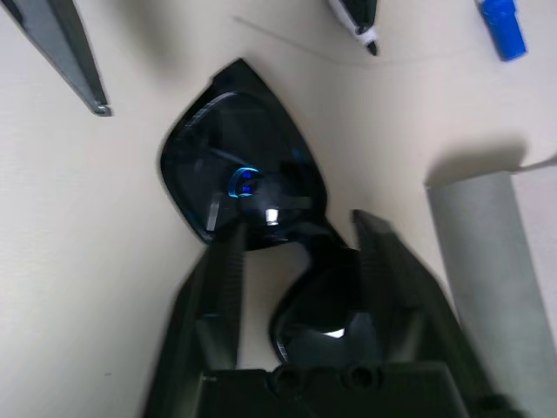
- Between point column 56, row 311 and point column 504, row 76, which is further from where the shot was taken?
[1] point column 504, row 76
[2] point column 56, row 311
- 1
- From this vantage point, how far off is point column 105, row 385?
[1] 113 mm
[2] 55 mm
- 1
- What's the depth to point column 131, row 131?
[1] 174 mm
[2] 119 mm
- 2
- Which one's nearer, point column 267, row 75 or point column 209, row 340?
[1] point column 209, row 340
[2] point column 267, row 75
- 1
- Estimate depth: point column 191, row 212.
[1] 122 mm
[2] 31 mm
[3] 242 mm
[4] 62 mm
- 1
